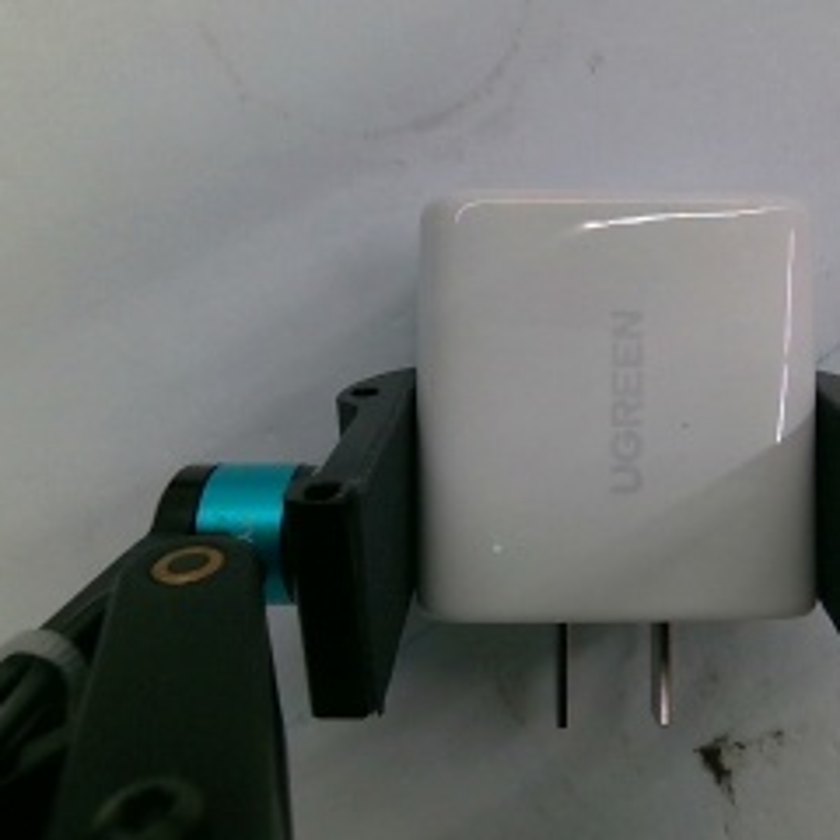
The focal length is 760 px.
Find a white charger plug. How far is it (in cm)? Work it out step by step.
Location: (617, 365)
Opposite edges: (616, 197), (616, 621)
Apparent span = 621 - 197 = 424 px
Physical span ~ 4.4 cm
Distance = focal length * physical span / apparent span = 760 * 4.4 / 424 = 7.9 cm
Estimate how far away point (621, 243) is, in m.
0.078
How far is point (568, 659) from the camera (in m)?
0.108
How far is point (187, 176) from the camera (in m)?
0.109
